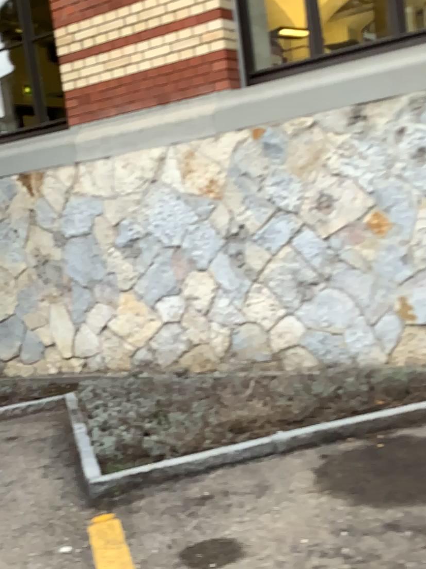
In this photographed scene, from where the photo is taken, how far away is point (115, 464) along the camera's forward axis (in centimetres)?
437

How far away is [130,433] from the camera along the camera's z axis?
4504mm

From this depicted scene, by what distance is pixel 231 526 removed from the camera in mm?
3435

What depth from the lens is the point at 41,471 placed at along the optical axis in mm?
4638

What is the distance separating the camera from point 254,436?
4524 mm

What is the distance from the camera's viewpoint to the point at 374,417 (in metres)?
4.51

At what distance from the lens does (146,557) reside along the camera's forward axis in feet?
10.7

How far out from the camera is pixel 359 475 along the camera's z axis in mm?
3775
